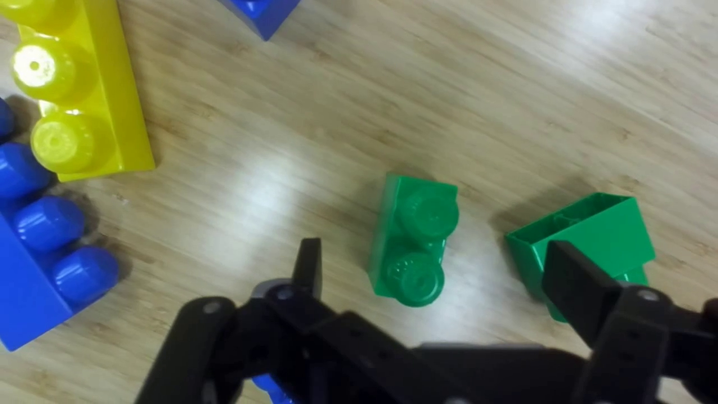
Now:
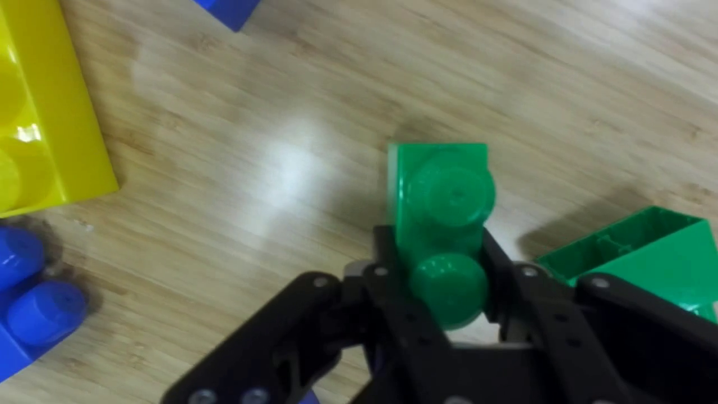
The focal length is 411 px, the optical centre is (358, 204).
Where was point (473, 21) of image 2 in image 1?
[456, 41]
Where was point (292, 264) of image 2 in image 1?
[303, 236]
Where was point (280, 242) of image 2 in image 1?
[293, 217]
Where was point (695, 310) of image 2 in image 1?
[626, 273]
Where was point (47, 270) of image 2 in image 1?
[82, 240]
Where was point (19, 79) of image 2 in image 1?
[94, 66]
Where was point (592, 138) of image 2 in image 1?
[548, 137]
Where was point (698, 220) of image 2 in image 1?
[628, 198]
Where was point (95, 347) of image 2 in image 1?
[121, 312]
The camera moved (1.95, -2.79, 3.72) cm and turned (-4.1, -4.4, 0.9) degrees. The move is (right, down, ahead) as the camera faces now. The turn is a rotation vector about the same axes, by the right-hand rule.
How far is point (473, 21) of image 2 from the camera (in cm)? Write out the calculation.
Match in image 1: (456, 41)
Lens distortion: small
Without the rotation = (456, 41) rotated by (4.1, 4.4, -0.9) degrees = (491, 0)
Parallax in y = 0 − 21 = -21 px
Pixels from centre = 0 − 204 = -204 px
Depth = (focal length × move down − pixels from centre × move ahead) / parallax = (411 × (-2.79) − (-204) × 3.72) / (-21) = (-1146.69 − (-758.88)) / (-21) = -387.81 / (-21) = 18.5 cm
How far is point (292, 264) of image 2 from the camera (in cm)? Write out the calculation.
Match in image 1: (303, 236)
Lens distortion: small
Without the rotation = (303, 236) rotated by (4.1, 4.4, -0.9) degrees = (335, 207)
Parallax in y = 207 − 264 = -57 px
Pixels from centre = 207 − 204 = 3 px
Depth = (focal length × move down − pixels from centre × move ahead) / parallax = (411 × (-2.79) − 3 × 3.72) / (-57) = (-1146.69 − 11.16) / (-57) = -1157.85 / (-57) = 20.3 cm
